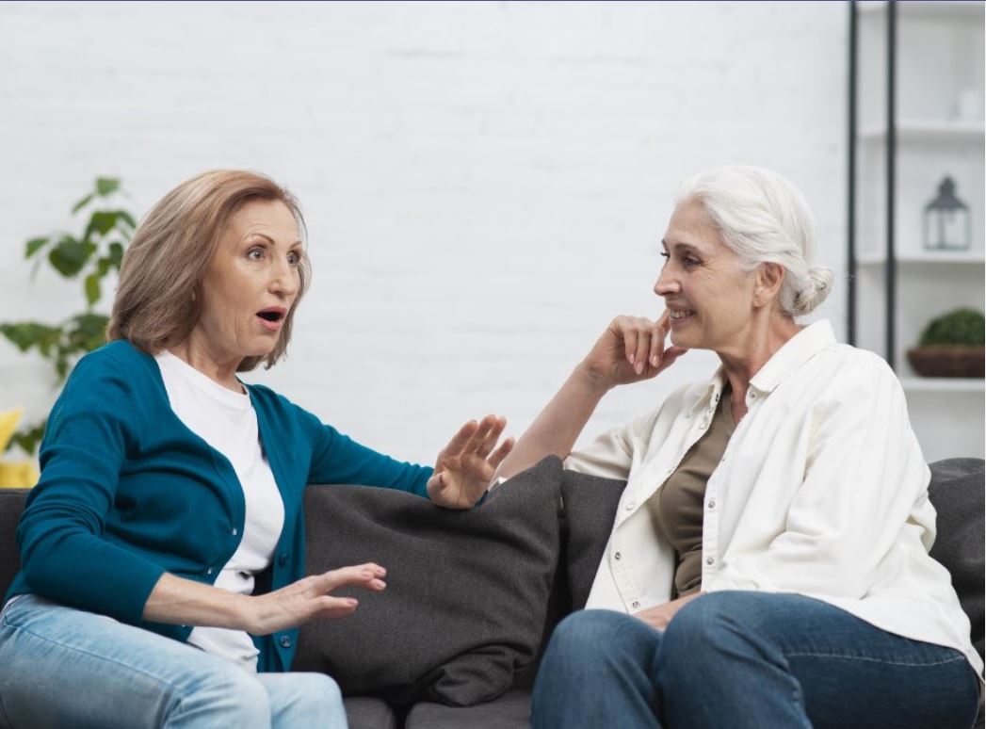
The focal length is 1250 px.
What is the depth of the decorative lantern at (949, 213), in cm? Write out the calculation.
Edges: (945, 175), (947, 250)
Actual size ≈ 28.0 cm
Size in the image = √((947 - 945)² + (250 - 175)²) = 75 px
Depth = focal length · actual size / size in the image = 1250 · 28.0 / 75 = 466.7 cm
